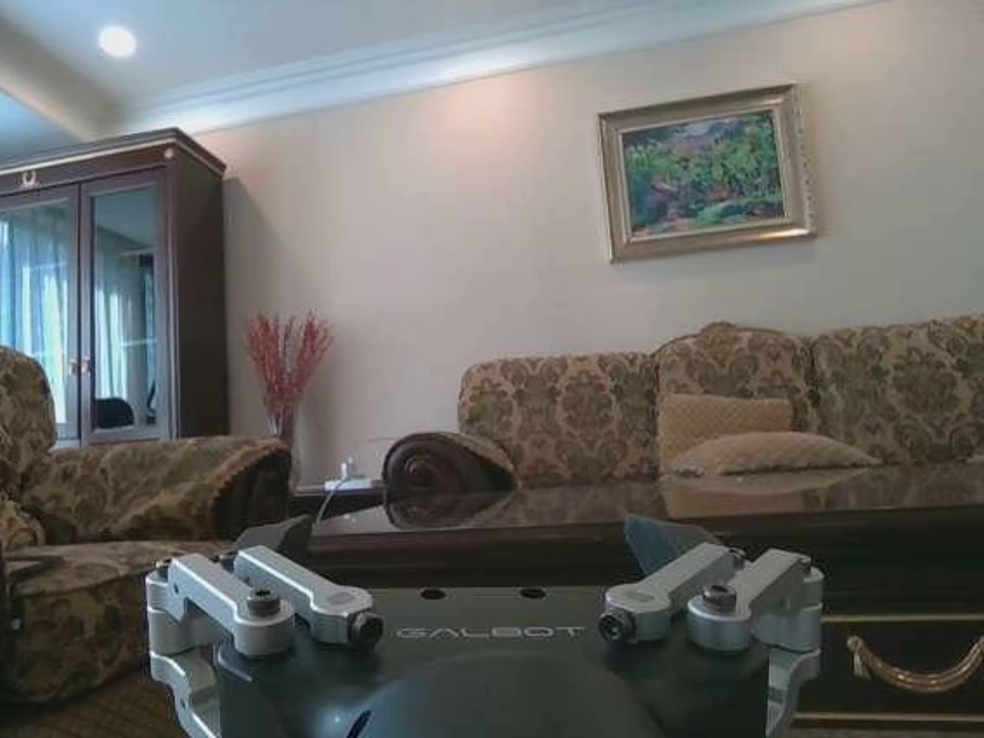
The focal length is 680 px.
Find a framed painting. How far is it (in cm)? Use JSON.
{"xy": [704, 172], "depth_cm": 277.8}
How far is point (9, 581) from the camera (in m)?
0.938
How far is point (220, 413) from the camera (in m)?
3.089
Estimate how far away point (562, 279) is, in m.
2.879
